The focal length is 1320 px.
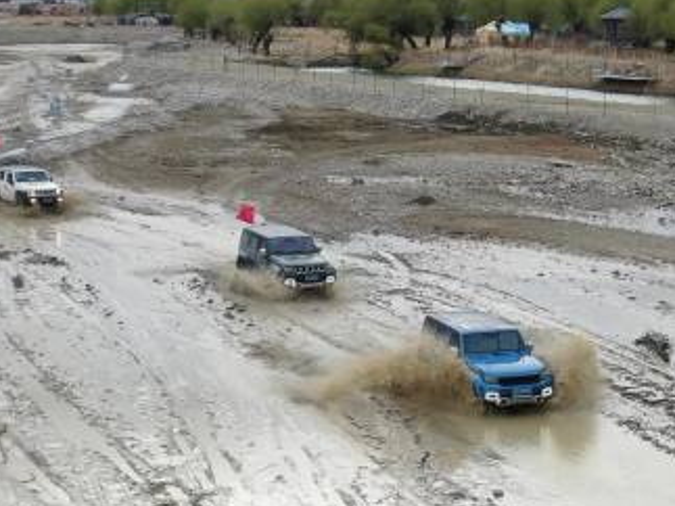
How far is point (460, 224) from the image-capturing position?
43.9 meters

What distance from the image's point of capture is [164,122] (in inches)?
2916

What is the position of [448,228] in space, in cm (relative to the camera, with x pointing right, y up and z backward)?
(361, 78, -4314)

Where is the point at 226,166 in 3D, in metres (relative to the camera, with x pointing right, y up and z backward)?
(-4.84, 3.79, -57.86)

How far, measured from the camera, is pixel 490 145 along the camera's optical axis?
2511 inches

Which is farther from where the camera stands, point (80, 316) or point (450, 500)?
point (80, 316)

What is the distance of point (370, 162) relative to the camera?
5896cm

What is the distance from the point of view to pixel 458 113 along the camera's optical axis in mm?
77120

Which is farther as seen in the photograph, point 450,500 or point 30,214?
point 30,214

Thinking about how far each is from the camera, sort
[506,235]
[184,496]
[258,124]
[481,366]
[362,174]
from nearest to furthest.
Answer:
[184,496] < [481,366] < [506,235] < [362,174] < [258,124]

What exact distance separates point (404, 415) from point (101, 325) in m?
9.11

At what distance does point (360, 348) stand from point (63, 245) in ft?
47.0

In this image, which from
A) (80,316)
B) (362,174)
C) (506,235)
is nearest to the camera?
(80,316)

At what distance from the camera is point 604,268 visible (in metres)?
37.4

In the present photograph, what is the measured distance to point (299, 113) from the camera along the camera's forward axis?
7964 cm

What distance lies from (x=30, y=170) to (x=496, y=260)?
1751 centimetres

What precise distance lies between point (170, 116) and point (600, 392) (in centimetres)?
5497

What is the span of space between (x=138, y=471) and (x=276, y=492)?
2328 millimetres

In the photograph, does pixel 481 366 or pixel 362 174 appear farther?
pixel 362 174

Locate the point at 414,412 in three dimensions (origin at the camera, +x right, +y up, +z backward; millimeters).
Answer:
(1403, -2901, -23948)

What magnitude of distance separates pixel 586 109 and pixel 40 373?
56.2 metres

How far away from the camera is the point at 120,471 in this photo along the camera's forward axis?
20721mm

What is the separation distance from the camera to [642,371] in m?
27.0
